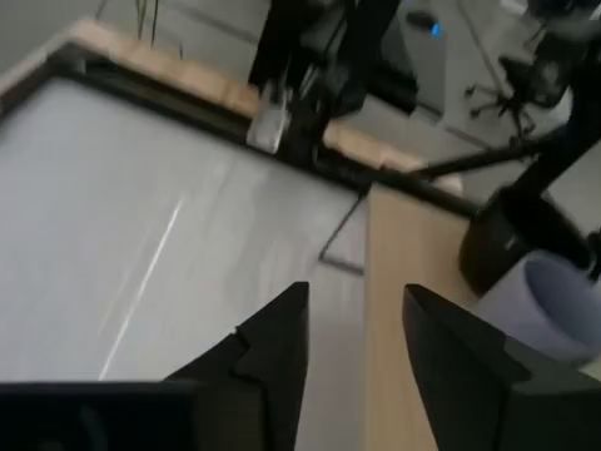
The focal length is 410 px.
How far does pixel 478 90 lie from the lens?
3629mm

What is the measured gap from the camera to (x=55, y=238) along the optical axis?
0.44m

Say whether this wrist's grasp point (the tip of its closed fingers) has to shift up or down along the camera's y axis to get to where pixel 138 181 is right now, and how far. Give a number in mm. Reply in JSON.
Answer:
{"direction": "up", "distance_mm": 77}

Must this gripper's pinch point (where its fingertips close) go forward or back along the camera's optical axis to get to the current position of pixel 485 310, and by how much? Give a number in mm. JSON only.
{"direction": "forward", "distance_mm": 216}

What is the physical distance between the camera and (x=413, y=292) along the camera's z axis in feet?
0.33

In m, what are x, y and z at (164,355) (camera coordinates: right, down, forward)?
(-0.134, 0.128, 0.405)

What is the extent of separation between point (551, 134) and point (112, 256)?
0.60 metres

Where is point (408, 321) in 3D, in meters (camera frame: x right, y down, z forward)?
(0.027, 0.024, 0.100)

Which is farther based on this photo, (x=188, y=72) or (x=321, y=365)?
(x=188, y=72)

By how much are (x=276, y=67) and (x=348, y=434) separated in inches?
30.36

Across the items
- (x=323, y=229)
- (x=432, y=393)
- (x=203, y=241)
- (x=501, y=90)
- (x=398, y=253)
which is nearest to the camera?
(x=432, y=393)

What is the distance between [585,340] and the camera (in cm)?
29.0

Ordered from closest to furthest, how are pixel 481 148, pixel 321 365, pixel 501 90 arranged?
1. pixel 321 365
2. pixel 481 148
3. pixel 501 90

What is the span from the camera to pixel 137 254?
0.46m

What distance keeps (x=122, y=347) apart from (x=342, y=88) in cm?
40.4

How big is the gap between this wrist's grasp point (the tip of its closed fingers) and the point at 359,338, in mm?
412

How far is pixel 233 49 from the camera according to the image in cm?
240.7

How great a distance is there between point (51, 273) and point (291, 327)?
1.375 ft

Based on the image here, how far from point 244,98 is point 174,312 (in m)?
0.43

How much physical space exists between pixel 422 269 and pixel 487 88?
3897mm

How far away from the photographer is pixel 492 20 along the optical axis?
4.14m

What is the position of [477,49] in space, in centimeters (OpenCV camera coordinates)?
(190.1, -188.6, 424.4)

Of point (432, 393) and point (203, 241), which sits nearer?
point (432, 393)

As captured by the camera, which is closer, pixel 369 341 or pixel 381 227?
pixel 369 341

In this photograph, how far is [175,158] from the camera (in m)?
0.58

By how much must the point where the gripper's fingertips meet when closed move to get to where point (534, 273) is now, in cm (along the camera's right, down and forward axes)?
(17.5, 1.9, 21.0)

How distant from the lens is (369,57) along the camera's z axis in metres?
0.52
